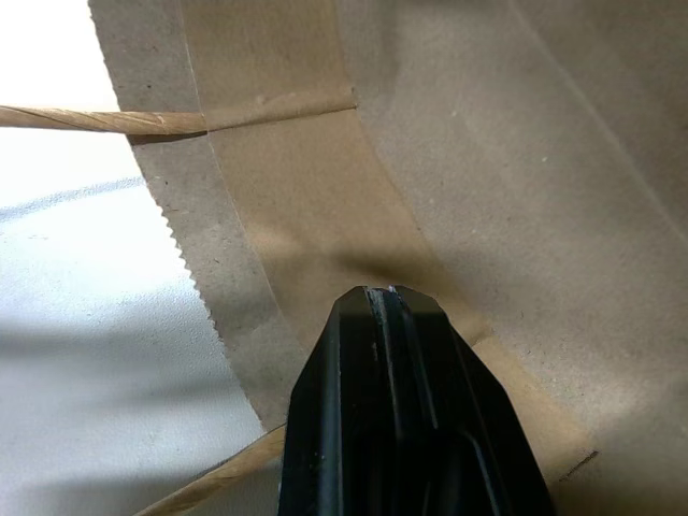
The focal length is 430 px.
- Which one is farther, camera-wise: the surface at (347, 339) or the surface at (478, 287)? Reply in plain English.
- The surface at (478, 287), I'd say.
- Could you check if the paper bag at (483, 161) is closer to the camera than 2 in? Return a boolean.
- false
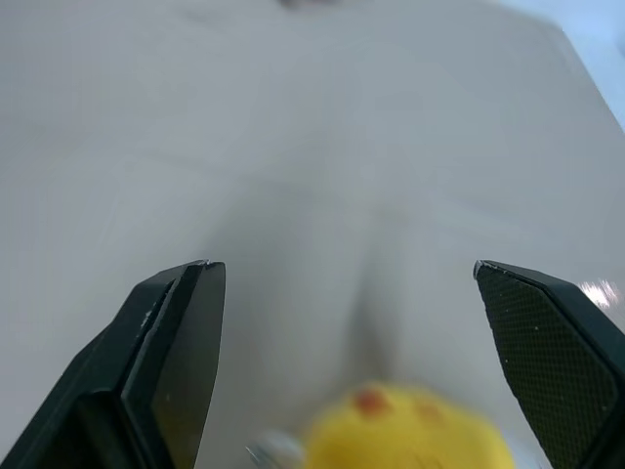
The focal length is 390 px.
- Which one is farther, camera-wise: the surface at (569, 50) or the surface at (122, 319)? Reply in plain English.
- The surface at (569, 50), I'd say.
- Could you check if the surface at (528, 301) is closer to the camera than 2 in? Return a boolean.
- false
